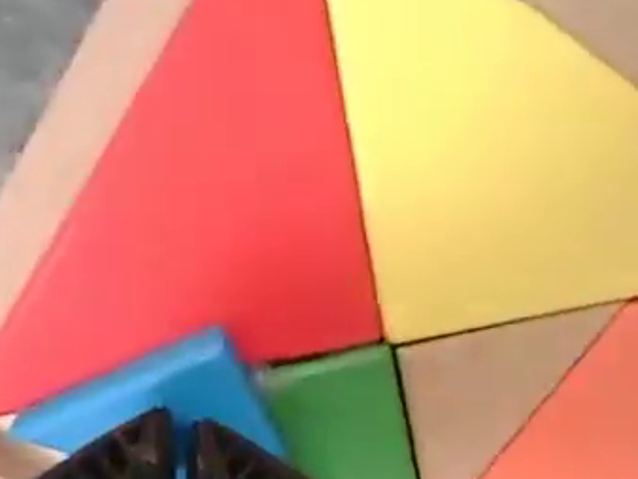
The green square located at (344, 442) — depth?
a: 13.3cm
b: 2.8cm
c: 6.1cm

a

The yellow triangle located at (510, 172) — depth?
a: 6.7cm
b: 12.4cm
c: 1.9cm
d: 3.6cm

b

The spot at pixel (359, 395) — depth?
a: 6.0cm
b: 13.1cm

b

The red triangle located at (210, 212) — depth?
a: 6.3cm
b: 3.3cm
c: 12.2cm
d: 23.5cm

c

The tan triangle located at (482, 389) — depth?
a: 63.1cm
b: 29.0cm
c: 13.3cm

c

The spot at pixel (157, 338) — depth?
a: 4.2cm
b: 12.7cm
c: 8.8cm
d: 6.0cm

b

